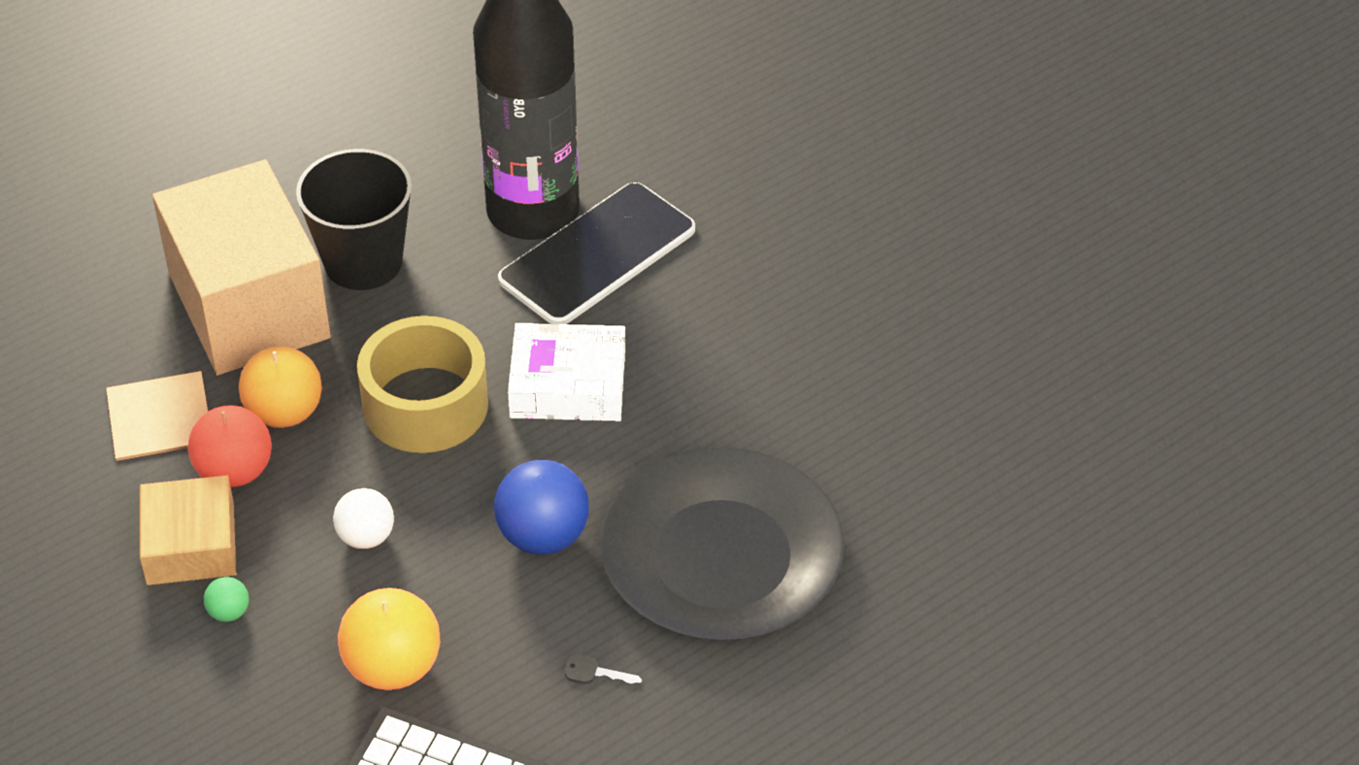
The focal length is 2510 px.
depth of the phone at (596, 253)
6.5 feet or so.
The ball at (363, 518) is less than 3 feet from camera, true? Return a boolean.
False
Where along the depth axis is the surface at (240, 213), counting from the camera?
6.3 feet from the camera.
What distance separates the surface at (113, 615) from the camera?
Looks like 5.8 feet.
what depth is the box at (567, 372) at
The camera is 6.2 feet from the box at (567, 372).
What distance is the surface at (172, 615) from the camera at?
About 5.8 feet.
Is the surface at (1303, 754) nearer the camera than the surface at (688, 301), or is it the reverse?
Looks like the surface at (1303, 754).
